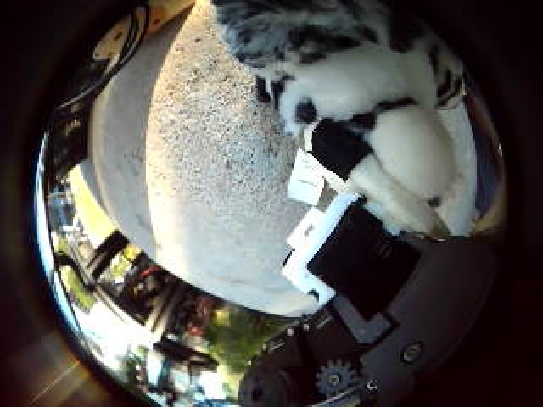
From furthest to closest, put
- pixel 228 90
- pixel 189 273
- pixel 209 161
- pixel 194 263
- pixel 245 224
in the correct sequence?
1. pixel 189 273
2. pixel 194 263
3. pixel 245 224
4. pixel 209 161
5. pixel 228 90

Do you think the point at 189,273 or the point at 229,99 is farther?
the point at 189,273

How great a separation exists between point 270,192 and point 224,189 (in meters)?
0.034

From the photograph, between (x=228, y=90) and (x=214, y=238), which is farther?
(x=214, y=238)

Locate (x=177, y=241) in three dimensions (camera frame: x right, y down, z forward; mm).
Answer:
(-115, 51, 133)

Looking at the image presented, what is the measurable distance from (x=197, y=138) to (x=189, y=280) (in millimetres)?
258

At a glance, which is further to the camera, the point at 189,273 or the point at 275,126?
the point at 189,273

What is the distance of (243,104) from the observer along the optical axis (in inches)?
2.56

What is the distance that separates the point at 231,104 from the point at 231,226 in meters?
0.093

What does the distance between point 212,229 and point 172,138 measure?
86mm

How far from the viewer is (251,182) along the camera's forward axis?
0.288 feet

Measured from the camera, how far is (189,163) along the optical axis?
8.5 cm

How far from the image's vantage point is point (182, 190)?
0.096 m

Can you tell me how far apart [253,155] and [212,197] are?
0.154 feet

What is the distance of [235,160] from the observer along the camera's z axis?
0.267 ft

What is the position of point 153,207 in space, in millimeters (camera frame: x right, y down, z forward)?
(-129, 8, 111)

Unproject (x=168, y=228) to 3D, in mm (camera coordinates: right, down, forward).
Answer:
(-118, 33, 123)

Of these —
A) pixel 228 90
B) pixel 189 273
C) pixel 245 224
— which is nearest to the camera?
pixel 228 90

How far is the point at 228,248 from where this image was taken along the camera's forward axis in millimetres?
124

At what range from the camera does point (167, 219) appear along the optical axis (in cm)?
11.7

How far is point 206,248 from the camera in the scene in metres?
0.129

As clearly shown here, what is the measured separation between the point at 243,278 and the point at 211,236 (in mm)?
81

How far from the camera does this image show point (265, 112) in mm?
66
